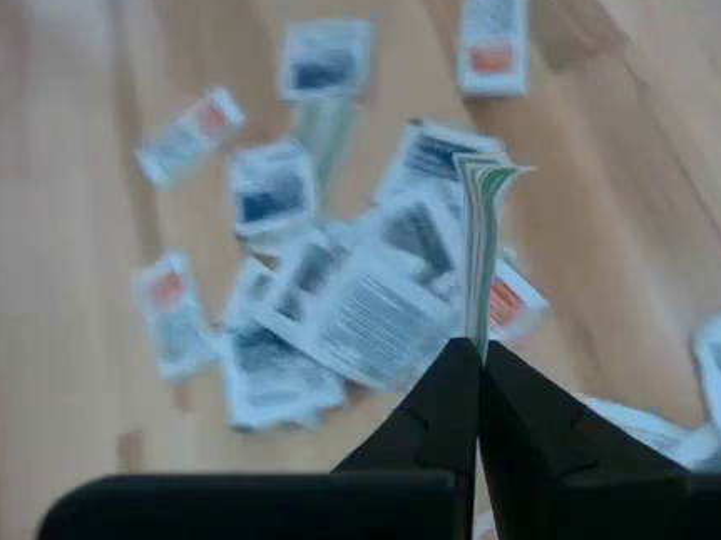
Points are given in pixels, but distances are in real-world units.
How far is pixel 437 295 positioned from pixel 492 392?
0.502ft

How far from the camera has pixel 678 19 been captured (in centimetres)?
23.6

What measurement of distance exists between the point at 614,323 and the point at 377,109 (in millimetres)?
157

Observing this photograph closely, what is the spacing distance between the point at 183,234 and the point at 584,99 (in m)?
0.217

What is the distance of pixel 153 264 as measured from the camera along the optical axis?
30.6cm

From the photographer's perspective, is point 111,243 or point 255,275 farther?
point 111,243

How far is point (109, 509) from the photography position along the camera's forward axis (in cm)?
3.8

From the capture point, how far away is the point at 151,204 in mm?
318

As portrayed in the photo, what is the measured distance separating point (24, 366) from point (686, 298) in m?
0.337

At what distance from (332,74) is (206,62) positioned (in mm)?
84

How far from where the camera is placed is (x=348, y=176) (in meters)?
0.277

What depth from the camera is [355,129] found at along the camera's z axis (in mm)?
283

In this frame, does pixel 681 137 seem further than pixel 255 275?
No

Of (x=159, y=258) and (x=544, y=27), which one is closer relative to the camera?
(x=544, y=27)

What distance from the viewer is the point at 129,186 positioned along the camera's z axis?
327 mm

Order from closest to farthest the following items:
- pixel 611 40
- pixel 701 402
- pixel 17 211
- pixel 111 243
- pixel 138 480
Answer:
pixel 138 480 → pixel 701 402 → pixel 611 40 → pixel 111 243 → pixel 17 211

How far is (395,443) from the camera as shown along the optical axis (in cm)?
6.5

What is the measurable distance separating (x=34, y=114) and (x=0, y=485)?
0.734 feet

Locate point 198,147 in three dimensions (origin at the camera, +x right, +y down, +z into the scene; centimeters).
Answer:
(-9.0, -6.9, 31.6)

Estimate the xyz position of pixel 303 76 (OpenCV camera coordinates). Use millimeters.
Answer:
(-30, -107, 304)

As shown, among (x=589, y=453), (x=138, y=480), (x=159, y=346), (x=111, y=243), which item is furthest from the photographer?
(x=111, y=243)

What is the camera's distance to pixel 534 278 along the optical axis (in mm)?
230

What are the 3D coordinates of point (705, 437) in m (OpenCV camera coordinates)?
(0.129, 0.063, 0.189)
